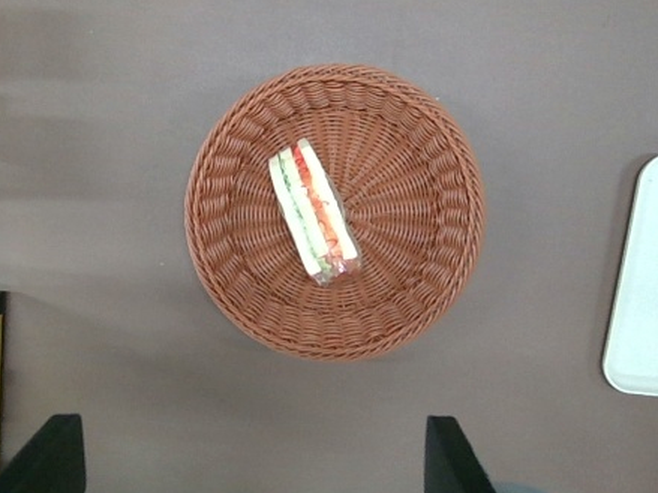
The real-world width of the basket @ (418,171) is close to 11.6 inches.
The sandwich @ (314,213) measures 2.0 inches across.
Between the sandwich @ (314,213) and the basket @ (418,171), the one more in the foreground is the sandwich.
